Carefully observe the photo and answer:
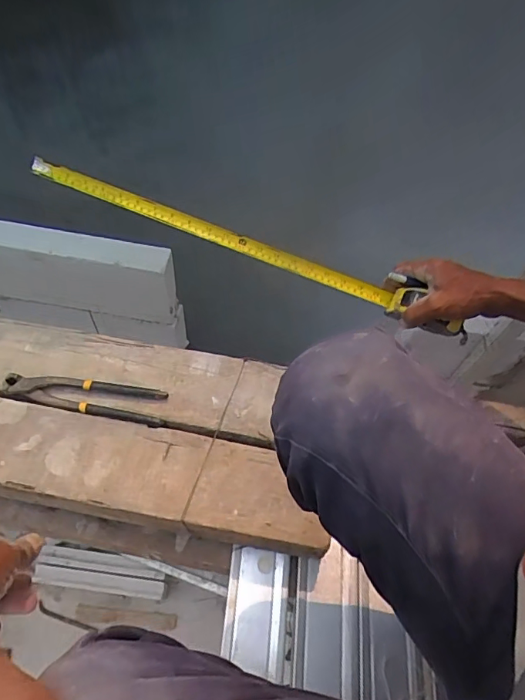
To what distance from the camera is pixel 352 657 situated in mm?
573

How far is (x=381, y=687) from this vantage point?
1.822 feet

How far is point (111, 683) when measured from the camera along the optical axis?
0.890 ft

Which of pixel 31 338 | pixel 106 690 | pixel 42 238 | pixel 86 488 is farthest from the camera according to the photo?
pixel 42 238

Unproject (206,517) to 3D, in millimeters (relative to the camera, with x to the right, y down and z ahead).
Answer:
(-66, 201, 569)

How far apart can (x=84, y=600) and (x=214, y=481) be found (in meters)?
2.061

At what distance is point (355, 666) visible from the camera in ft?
1.863

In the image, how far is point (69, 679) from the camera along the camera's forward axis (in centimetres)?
27.0

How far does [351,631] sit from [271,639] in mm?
99

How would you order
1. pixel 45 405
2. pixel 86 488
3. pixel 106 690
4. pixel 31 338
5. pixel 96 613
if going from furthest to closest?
pixel 96 613
pixel 31 338
pixel 45 405
pixel 86 488
pixel 106 690

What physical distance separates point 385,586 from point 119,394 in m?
0.422

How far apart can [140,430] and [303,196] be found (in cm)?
75.4

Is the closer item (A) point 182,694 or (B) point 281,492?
(A) point 182,694

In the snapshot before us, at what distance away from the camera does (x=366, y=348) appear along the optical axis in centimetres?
33.7

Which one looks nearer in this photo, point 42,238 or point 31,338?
point 31,338

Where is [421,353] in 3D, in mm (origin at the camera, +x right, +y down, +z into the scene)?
(352, 8, 1052)

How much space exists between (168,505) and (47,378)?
0.794 ft

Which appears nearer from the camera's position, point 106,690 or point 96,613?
point 106,690

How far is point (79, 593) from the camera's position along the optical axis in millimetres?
2260

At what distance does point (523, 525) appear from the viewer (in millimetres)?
332

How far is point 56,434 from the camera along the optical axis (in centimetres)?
61.8

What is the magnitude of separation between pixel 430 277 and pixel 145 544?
1.723 feet

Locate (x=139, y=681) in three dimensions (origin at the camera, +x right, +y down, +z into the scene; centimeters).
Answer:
(-7.2, 19.3, 27.8)
